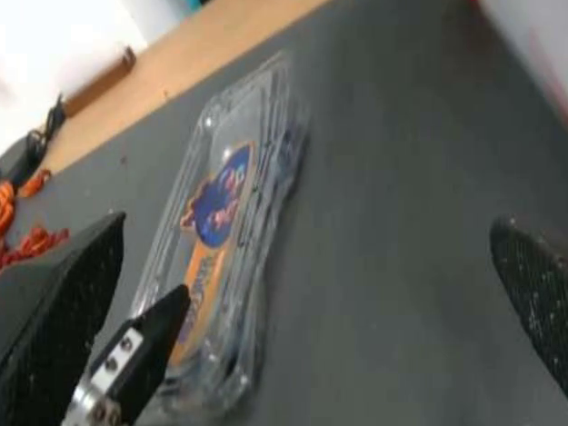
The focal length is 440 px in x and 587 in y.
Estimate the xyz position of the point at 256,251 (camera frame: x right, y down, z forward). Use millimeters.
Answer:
(-18, 19, 287)

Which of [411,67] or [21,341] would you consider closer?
[21,341]

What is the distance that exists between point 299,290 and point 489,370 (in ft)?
0.373

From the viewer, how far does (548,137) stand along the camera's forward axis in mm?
240

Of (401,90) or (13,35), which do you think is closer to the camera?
(401,90)

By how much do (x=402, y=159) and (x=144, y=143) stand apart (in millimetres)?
346

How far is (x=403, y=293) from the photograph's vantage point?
0.235 m

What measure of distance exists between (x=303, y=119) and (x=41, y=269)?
30.1cm

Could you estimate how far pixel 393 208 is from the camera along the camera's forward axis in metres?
0.270

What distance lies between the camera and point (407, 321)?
0.739 ft

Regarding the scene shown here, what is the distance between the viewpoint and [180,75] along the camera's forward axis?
1.971 ft

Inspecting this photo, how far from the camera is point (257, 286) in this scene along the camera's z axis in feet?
0.916

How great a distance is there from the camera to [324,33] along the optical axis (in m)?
0.445

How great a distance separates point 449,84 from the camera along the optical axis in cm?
30.5

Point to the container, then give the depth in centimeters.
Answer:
(231, 224), 29.4 centimeters

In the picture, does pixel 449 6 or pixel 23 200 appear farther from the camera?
pixel 23 200

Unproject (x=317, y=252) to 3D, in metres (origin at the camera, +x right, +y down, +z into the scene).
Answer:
(0.021, 0.019, 0.283)

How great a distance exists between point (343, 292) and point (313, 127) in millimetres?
138
